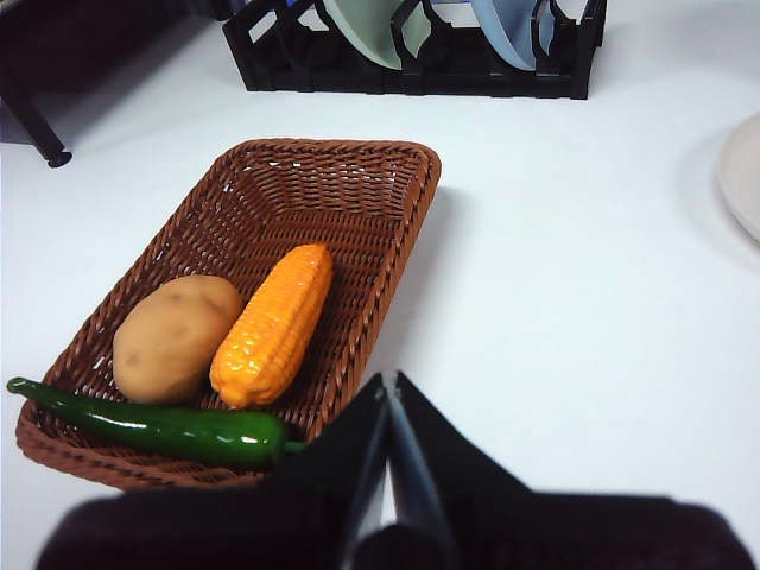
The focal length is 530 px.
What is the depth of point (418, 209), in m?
0.370
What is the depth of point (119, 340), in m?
0.332
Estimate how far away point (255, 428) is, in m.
0.297
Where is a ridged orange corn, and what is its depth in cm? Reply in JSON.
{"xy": [259, 356], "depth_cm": 30.8}
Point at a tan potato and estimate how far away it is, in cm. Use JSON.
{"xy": [168, 341], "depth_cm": 32.3}
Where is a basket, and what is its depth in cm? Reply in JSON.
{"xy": [276, 195], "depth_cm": 47.2}
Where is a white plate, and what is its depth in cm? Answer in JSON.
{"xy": [740, 157], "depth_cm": 41.0}
